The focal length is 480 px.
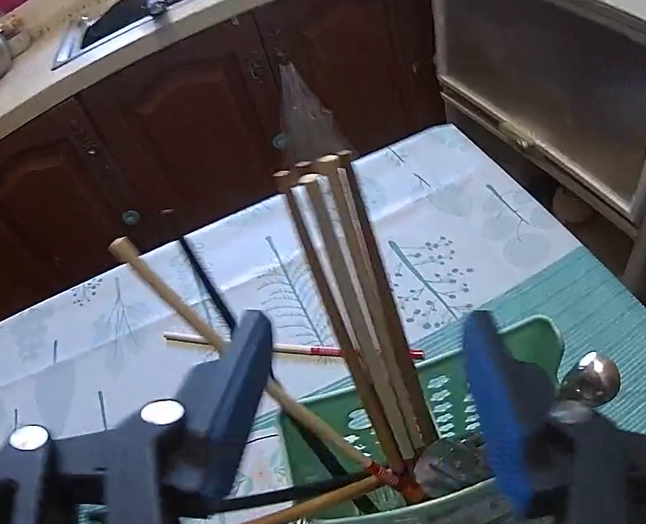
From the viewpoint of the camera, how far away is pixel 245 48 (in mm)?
795

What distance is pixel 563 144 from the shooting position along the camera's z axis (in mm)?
675

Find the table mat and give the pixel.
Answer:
[606,309]

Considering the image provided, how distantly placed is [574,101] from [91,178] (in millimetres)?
855

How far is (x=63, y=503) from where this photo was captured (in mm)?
69

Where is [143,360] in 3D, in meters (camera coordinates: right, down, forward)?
(-0.163, 0.093, 0.405)

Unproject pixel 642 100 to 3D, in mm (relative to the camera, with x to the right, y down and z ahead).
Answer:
(404, -194, 475)

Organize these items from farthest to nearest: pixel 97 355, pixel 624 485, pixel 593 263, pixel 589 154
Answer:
pixel 589 154 > pixel 97 355 > pixel 593 263 > pixel 624 485

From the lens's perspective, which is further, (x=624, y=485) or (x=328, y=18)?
(x=328, y=18)

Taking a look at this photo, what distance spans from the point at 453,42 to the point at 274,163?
0.45m

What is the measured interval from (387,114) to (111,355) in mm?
807

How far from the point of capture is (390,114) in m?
1.01

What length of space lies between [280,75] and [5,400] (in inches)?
28.58

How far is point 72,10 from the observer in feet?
3.34

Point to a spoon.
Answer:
(591,376)

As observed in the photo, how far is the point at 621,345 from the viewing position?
0.30 m

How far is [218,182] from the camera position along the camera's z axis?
95.1 centimetres

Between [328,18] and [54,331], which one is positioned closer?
[54,331]

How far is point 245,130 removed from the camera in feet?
2.96

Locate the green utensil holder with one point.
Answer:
[525,336]
